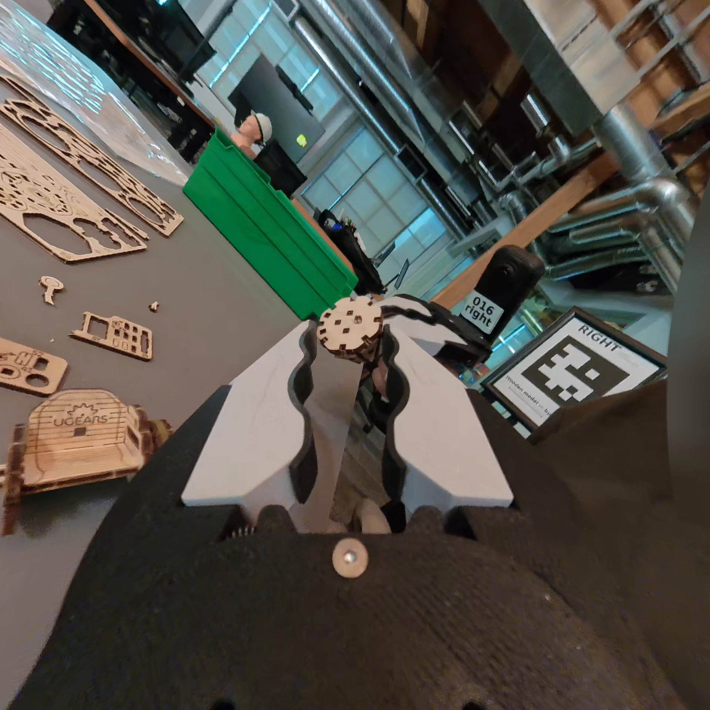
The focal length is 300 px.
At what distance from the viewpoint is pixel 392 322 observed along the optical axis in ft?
0.660

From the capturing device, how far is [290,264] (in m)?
0.454

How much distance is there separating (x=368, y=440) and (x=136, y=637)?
2.441m

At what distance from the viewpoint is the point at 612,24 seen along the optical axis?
87.35 inches

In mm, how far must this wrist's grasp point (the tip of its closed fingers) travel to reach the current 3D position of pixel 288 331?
264

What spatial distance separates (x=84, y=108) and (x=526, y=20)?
2780 millimetres

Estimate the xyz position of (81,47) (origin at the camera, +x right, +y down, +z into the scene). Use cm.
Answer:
(-189.4, -213.2, 206.3)

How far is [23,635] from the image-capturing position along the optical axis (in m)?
0.082

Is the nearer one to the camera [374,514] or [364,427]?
[374,514]

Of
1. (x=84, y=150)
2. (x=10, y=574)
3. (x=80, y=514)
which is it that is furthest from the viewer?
(x=84, y=150)

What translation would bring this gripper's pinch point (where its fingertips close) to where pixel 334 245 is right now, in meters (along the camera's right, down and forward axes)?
(-0.111, -0.570, 1.436)

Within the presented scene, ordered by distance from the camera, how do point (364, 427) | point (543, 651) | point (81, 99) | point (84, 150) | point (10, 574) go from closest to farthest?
1. point (543, 651)
2. point (10, 574)
3. point (84, 150)
4. point (81, 99)
5. point (364, 427)

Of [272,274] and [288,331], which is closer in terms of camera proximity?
[288,331]

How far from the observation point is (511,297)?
0.273 metres

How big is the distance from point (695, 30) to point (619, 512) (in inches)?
137.90

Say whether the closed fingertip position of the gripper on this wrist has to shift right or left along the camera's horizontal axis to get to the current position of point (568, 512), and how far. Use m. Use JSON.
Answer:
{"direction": "right", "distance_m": 0.044}

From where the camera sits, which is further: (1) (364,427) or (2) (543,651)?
(1) (364,427)

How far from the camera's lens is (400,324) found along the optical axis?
0.205m

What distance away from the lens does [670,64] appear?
2.163 meters

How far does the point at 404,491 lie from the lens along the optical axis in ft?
0.241

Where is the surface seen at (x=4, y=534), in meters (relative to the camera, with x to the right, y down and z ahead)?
(-0.096, 0.049, 0.082)

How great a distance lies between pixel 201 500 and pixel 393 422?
1.90 inches

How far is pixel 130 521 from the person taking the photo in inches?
2.31

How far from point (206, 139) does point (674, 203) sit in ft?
11.028

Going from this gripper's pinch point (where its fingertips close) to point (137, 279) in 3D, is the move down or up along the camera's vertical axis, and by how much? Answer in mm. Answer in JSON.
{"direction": "up", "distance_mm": 42}

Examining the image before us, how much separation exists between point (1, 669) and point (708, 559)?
306mm

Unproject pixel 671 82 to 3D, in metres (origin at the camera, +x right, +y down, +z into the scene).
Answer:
(2.368, -2.039, 2.227)
